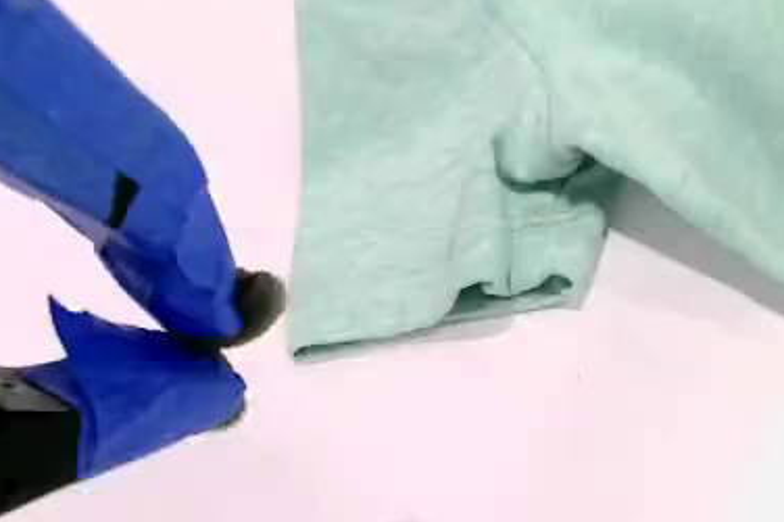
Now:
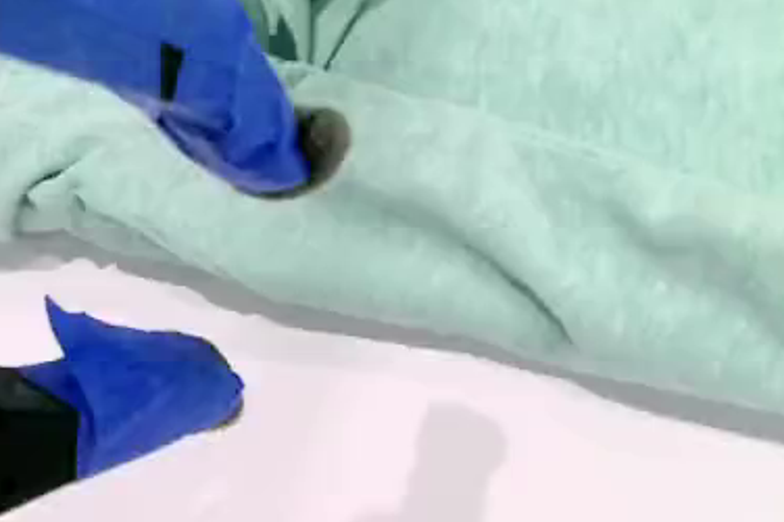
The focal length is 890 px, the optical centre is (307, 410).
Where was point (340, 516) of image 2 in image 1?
out of view
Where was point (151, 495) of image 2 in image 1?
[476, 448]
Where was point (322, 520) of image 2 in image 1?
out of view
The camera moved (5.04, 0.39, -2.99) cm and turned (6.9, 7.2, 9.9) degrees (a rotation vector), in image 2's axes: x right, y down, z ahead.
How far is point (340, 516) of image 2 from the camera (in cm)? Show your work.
Match in image 1: out of view, so can't triangulate
Estimated depth ≈ 17.7 cm
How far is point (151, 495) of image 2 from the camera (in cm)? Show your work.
Match in image 1: (476, 448)
Lens distortion: too large to triangulate
Estimated depth ≈ 20.8 cm
